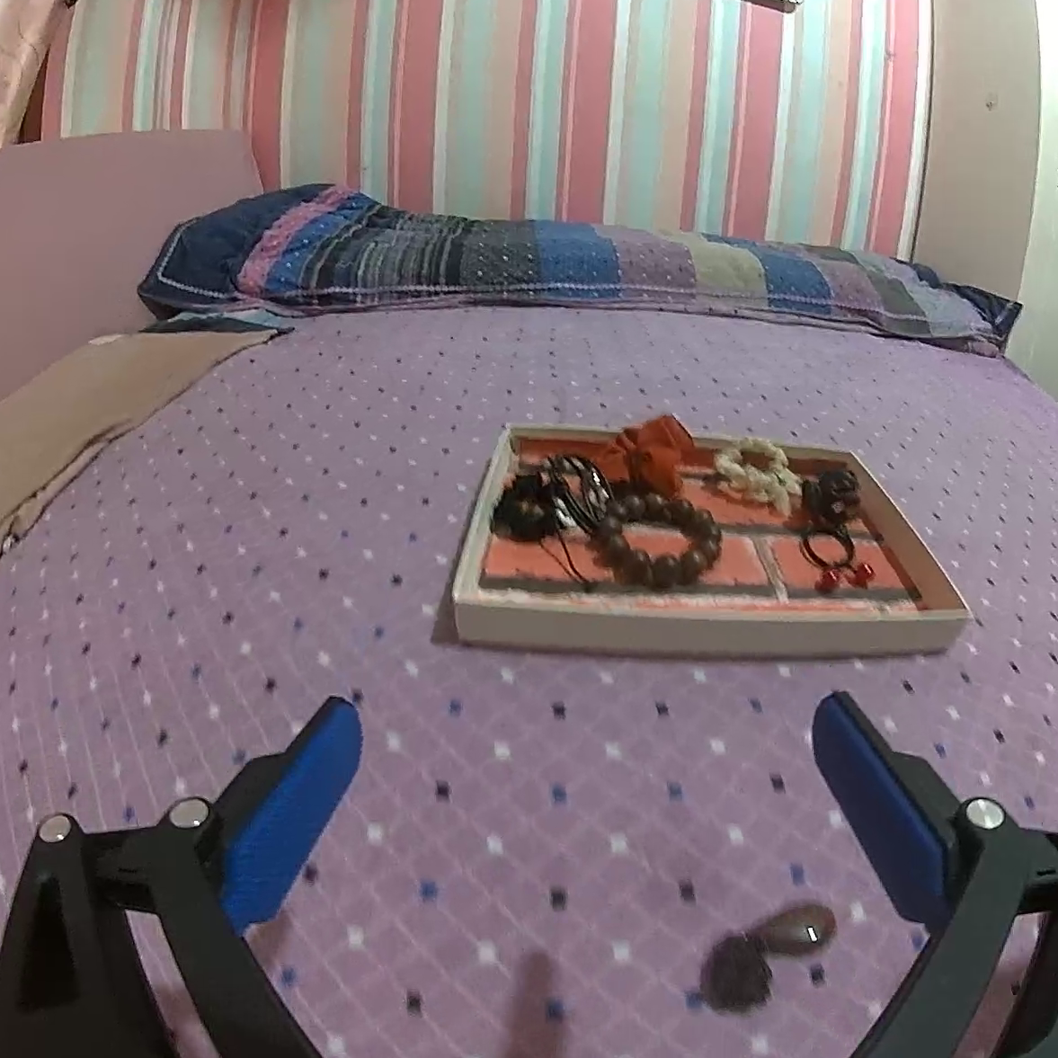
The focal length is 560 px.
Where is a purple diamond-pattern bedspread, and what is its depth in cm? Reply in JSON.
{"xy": [250, 559], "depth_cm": 35.8}
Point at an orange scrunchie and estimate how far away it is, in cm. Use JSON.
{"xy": [644, 454], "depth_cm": 43.2}
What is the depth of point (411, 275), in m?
1.018
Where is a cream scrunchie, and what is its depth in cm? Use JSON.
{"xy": [774, 486], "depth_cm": 45.4}
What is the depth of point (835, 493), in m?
0.419
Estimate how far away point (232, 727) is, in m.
0.239
